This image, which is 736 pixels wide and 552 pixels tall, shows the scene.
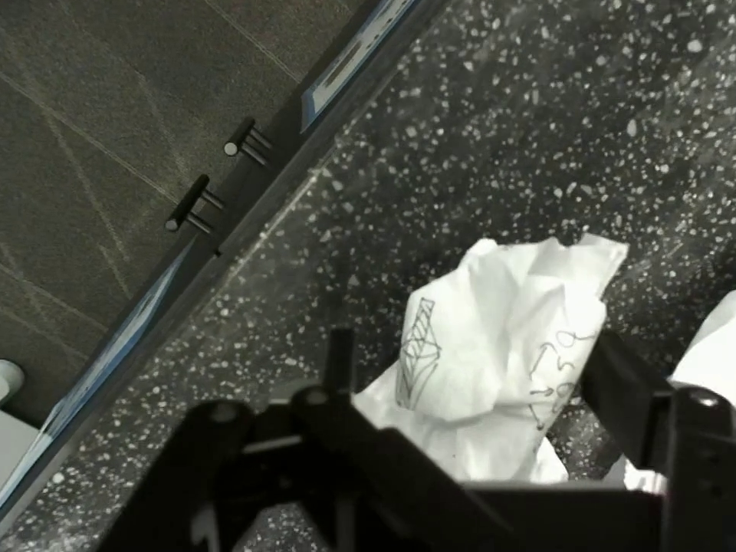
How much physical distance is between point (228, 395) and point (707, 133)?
179 mm

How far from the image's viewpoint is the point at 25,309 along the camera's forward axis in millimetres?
1086

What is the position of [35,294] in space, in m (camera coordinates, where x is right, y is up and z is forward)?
(-0.634, -0.035, 1.075)

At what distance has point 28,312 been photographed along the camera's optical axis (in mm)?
1087

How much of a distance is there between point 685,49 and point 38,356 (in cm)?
123.9

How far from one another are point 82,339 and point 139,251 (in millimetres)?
231

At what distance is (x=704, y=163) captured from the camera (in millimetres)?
180

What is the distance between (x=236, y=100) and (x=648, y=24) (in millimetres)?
885

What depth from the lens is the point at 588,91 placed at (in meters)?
0.17

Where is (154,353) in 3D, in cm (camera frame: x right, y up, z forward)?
(-7.2, -2.6, 19.0)

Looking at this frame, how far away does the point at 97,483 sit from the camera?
207mm

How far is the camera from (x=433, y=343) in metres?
0.15

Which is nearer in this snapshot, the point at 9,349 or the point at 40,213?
the point at 40,213

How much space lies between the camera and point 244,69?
942 mm

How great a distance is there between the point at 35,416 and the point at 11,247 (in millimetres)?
378

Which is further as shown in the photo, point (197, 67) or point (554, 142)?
point (197, 67)

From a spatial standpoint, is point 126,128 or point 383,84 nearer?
point 383,84

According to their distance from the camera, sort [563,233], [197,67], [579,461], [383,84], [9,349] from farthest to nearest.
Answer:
[9,349] > [197,67] > [579,461] > [563,233] > [383,84]

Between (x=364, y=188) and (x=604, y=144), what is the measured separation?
76mm

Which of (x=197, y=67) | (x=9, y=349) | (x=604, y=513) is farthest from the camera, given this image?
(x=9, y=349)

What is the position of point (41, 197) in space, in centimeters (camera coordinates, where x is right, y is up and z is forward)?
(-58.2, 14.0, 100.5)

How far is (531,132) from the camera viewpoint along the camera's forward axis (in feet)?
0.56

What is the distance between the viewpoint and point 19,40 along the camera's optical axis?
35.66 inches
